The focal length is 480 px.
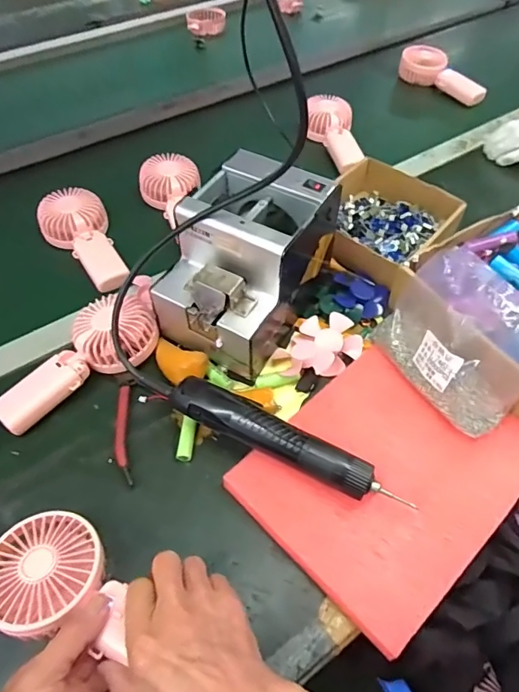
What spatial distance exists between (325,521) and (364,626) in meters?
0.08

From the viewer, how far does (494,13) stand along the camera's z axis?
114.5 centimetres

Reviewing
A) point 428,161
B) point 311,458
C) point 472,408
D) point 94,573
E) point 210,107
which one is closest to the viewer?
point 94,573

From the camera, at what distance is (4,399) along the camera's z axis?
18.81 inches

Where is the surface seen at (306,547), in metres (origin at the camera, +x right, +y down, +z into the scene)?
(0.041, 0.175, 0.412)

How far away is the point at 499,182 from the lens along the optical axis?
2.362 ft

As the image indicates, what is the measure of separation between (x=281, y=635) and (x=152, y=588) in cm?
12.4

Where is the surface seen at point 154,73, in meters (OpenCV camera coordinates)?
(-0.234, -0.609, 1.060)

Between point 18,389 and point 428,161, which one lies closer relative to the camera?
point 18,389

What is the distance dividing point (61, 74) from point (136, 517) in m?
1.03

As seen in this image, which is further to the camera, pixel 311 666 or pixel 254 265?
pixel 254 265

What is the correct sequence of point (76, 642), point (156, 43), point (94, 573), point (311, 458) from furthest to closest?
point (156, 43)
point (311, 458)
point (94, 573)
point (76, 642)

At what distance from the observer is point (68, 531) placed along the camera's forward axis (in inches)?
15.11

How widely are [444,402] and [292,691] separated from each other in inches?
11.43

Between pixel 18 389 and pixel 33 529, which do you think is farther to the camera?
pixel 18 389

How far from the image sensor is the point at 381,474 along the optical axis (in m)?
0.45

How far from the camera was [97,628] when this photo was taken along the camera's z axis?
0.33 meters

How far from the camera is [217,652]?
29.3 centimetres

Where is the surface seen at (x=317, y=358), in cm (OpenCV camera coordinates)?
(6.1, 1.3, 50.2)

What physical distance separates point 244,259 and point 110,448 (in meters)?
0.23

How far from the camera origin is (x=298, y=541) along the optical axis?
415 mm

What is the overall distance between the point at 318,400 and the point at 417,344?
0.12m

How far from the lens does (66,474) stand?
0.46 m
